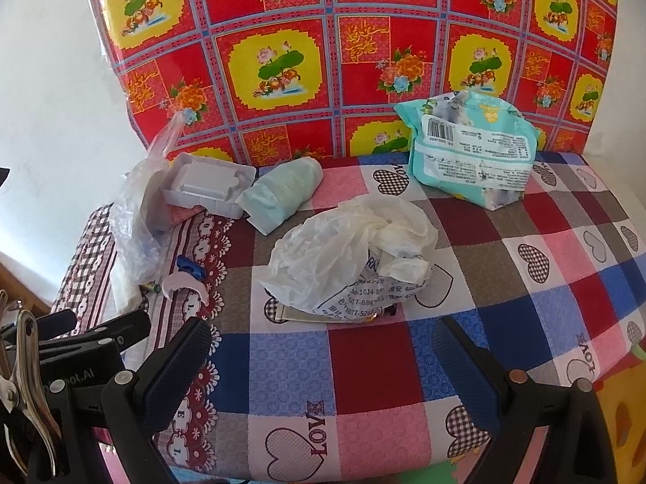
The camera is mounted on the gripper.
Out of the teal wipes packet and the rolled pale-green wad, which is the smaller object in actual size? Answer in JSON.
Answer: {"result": "rolled pale-green wad"}
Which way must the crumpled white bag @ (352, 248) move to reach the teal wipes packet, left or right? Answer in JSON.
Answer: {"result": "right"}
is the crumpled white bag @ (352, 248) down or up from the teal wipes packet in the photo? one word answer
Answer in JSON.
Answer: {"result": "down"}
